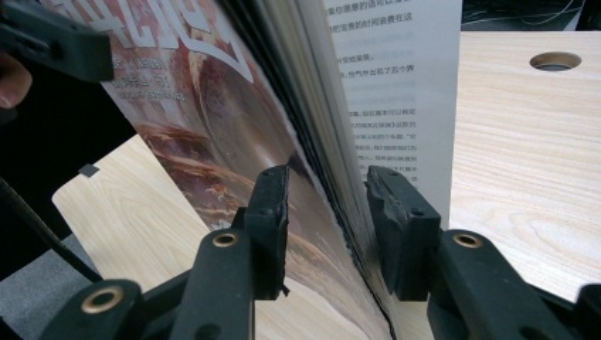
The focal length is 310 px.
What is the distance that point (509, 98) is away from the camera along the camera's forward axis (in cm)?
35.1

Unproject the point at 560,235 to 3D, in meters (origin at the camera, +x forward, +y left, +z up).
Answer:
(0.226, -0.193, -0.049)

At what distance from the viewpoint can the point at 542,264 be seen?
0.707ft

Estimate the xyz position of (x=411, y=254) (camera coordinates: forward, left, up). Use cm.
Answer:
(7.3, -2.7, -2.0)

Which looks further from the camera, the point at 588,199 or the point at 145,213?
the point at 145,213

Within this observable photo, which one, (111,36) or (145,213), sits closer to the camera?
(111,36)

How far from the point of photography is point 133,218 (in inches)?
14.99

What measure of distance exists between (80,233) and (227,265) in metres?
0.43

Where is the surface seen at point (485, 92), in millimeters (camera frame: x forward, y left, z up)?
(370, -224, 93)

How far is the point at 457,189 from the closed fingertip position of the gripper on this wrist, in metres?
0.22

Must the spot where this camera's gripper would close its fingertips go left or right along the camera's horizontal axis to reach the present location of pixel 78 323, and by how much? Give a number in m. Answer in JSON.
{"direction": "left", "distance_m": 0.044}

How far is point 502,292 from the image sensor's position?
0.05 m

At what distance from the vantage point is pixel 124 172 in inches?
18.48

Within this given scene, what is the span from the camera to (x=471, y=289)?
0.06 metres

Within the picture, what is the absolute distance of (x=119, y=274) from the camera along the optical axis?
32.0 centimetres

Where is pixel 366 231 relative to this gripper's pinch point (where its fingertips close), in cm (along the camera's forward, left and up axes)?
(-2.7, -0.9, -1.1)

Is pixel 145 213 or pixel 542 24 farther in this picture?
pixel 542 24

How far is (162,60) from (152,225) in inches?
11.01

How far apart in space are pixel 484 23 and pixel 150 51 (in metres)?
1.91

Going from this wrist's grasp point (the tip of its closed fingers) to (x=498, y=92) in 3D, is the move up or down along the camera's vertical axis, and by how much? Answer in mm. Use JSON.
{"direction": "up", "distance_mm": 98}

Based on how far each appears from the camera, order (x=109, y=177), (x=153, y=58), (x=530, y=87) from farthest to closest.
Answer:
(x=109, y=177) → (x=530, y=87) → (x=153, y=58)

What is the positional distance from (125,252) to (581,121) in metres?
0.49

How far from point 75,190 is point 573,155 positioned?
623 millimetres

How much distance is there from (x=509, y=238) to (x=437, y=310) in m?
0.21

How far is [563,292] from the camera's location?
7.88 inches

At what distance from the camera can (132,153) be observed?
0.50m

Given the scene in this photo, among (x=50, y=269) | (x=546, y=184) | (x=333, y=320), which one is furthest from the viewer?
(x=50, y=269)
